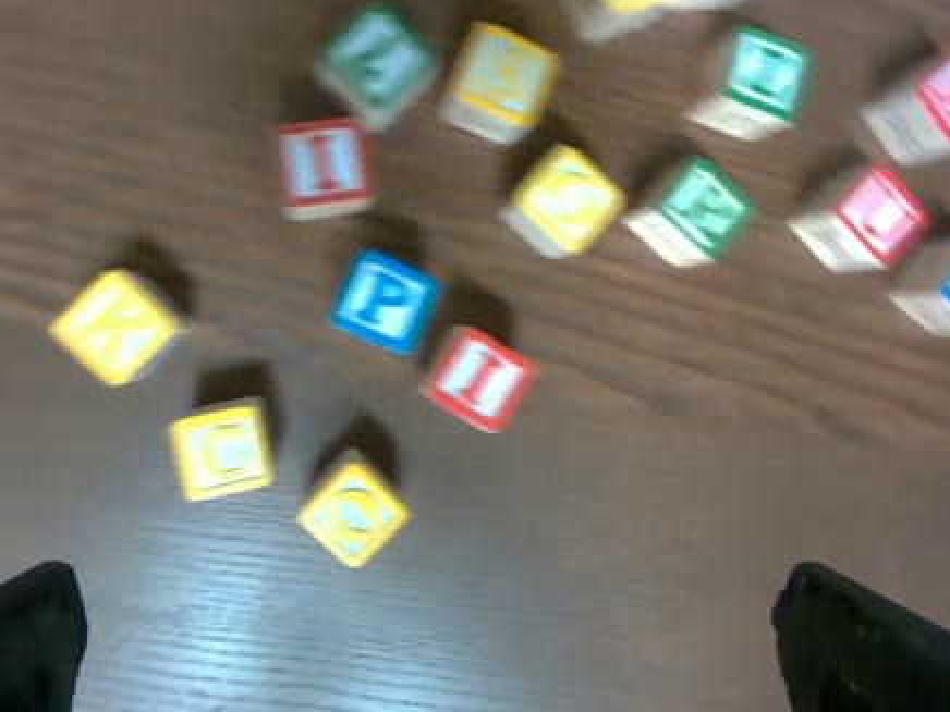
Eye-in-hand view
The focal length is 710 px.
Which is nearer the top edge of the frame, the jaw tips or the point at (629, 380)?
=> the point at (629, 380)
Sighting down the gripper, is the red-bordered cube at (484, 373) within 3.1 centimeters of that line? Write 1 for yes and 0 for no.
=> 0
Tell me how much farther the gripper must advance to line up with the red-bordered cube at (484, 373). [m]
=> 0.163
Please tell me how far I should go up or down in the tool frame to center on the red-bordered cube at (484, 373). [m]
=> 0.050 down
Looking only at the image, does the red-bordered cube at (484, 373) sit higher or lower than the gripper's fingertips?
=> higher
